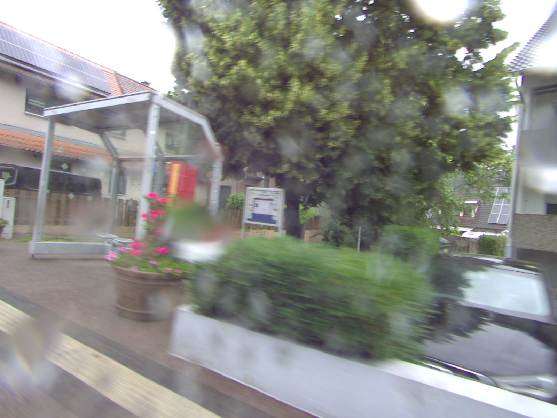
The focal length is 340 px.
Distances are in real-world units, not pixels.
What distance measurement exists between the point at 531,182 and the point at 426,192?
5.70 m

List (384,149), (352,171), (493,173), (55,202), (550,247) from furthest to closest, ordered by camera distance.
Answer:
(493,173)
(550,247)
(55,202)
(352,171)
(384,149)

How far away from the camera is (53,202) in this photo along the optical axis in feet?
32.1

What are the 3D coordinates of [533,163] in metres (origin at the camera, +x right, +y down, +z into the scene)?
(8.58, -1.46, 11.92)

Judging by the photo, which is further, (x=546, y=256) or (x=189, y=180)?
(x=546, y=256)

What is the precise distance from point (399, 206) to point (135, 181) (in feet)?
41.4

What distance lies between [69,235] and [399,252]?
9303 mm

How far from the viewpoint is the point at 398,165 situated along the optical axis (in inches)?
349

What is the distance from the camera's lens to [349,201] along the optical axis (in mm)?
8443

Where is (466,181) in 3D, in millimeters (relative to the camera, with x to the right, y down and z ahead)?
(14079, -1963, 26292)

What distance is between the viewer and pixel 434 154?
36.6 ft

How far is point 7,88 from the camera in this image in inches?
484

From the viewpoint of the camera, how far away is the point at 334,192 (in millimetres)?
7700

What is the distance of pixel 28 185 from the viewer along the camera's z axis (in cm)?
1062

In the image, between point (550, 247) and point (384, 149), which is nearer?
point (384, 149)

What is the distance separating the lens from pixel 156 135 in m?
4.52

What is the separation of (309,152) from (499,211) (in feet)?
161

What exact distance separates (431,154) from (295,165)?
262 inches

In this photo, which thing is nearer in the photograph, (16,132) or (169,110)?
(169,110)

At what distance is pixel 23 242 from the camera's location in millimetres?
8655

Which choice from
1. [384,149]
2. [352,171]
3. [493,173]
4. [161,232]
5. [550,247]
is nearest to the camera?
[161,232]

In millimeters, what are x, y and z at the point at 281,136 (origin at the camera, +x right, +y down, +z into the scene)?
(45, -1264, 6259)

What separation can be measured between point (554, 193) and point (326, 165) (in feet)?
34.2
